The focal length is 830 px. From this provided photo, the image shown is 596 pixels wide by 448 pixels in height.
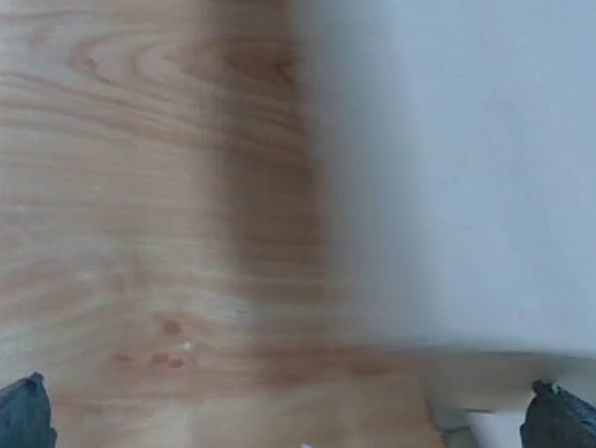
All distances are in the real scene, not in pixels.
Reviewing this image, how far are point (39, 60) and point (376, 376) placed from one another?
15.2 centimetres

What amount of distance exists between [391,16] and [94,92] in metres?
0.099

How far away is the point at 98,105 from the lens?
0.894ft

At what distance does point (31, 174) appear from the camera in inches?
10.02

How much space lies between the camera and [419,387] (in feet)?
0.941

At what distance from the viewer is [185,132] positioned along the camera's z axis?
0.283m

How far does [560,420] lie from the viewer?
0.129 metres

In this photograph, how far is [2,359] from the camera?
231 millimetres

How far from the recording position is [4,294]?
23.8 cm

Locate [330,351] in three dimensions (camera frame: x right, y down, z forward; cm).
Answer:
(1.1, 4.3, 27.6)

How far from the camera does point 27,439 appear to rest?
13.2 cm

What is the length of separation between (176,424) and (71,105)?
0.351ft

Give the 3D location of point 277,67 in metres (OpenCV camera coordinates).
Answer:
(-0.008, -0.057, 0.309)

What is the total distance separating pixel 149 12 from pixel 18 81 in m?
0.055

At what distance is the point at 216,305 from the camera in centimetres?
26.5

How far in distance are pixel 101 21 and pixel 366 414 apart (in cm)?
16.0

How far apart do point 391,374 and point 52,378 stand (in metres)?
0.115

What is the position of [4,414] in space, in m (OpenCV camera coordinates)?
(-0.045, 0.029, 0.123)
